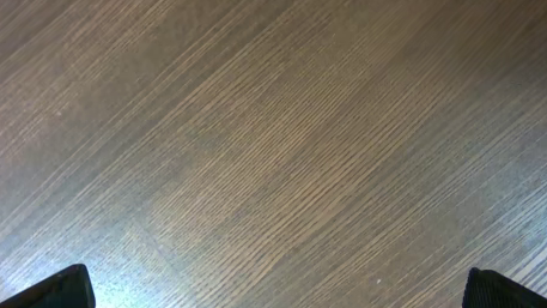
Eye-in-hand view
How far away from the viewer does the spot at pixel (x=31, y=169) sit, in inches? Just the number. 12.5
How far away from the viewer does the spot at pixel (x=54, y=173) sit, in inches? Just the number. 12.4
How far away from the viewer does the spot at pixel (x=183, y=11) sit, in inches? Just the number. 12.0
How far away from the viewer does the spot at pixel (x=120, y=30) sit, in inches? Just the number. 12.2
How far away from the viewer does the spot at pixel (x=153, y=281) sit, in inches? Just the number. 12.0
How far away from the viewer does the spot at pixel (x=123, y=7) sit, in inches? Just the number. 12.2
